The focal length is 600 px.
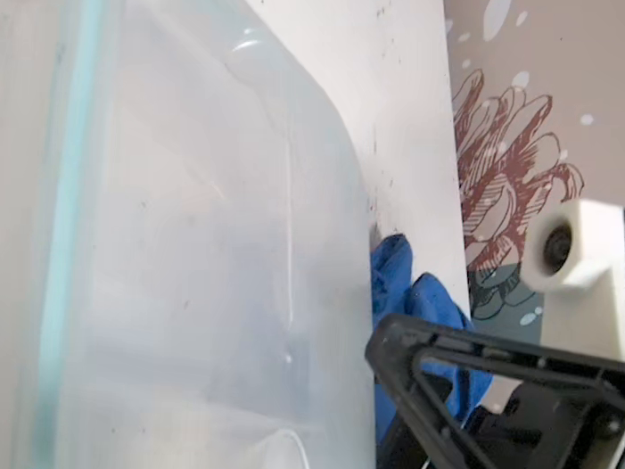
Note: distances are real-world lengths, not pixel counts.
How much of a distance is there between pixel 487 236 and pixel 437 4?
23.5 cm

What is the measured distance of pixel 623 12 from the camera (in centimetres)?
69.9

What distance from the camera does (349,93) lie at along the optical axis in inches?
16.92

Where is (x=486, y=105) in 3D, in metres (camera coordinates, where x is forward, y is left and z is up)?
(0.749, -0.192, 0.131)

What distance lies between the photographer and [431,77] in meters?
0.63

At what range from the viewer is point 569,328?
9.58 inches

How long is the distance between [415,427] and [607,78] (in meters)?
0.62

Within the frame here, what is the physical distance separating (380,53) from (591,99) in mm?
305

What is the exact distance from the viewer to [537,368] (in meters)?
0.18

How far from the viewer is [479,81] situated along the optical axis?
76.0cm

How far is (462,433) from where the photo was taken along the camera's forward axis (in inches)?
6.78

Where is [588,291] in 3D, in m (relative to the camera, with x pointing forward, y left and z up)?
(0.243, -0.103, -0.022)

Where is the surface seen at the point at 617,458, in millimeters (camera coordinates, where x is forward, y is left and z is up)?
(168, -82, -58)

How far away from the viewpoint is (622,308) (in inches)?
9.17

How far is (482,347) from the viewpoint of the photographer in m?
0.19
